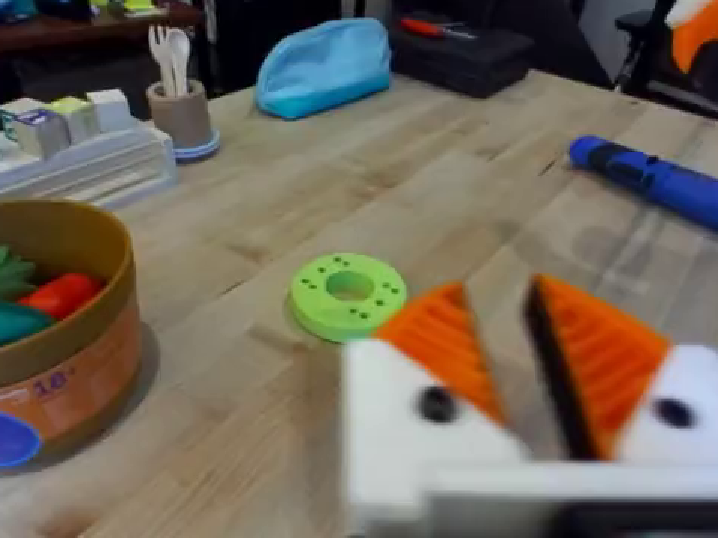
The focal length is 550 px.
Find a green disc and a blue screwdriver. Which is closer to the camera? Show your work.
Green disc: at (346, 296), depth ≈ 43.2 cm
Blue screwdriver: at (715, 204), depth ≈ 53.5 cm
Depths: 43.2 < 53.5
Answer: green disc
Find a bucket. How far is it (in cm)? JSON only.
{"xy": [11, 403], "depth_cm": 26.2}
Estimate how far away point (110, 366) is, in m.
0.301
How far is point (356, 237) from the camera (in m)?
0.504
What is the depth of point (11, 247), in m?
0.344
